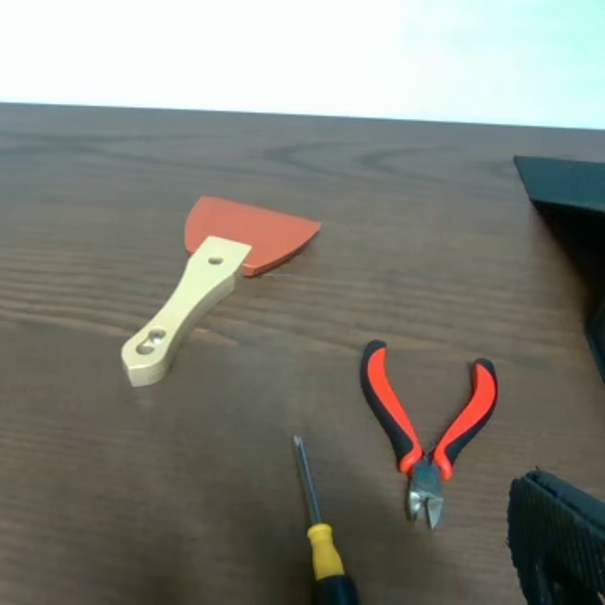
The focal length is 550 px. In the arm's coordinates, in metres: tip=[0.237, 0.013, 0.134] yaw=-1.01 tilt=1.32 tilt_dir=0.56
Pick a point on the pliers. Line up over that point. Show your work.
Pliers: pixel (431, 469)
Where the gripper would land: below the picture
Offset right in the picture ≈ 0.088 m
Offset up in the picture ≈ 0.091 m
Picture right, in the arm's axes = (cos(yaw), sin(yaw)) = (cos(-1.01), sin(-1.01)) = (0.532, -0.847)
Picture up, in the arm's axes = (-sin(yaw), cos(yaw)) = (0.847, 0.532)
Move = offset right × picture right + offset up × picture up = 0.088 × (0.532, -0.847) + 0.091 × (0.847, 0.532) = (0.124, -0.026) m
New position = tip + move = (0.237, 0.013) + (0.124, -0.026) = (0.361, -0.013) m
Distance to move = √(0.124² + (-0.026)²) = 0.127 m
Lined up before moving (within 0.02 m)? 0.127 ≥ 0.02, so no
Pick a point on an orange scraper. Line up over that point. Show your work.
Orange scraper: pixel (244, 237)
Where the gripper would land: below the picture
Offset right in the picture ≈ 0.001 m
Offset up in the picture ≈ 0.274 m
Picture right, in the arm's axes = (cos(yaw), sin(yaw)) = (cos(-1.01), sin(-1.01)) = (0.532, -0.847)
Picture up, in the arm's axes = (-sin(yaw), cos(yaw)) = (0.847, 0.532)
Move = offset right × picture right + offset up × picture up = 0.001 × (0.532, -0.847) + 0.274 × (0.847, 0.532) = (0.233, 0.145) m
New position = tip + move = (0.237, 0.013) + (0.233, 0.145) = (0.470, 0.158) m
Distance to move = √(0.233² + 0.145²) = 0.274 m
Lined up before moving (within 0.02 m)? 0.274 ≥ 0.02, so no
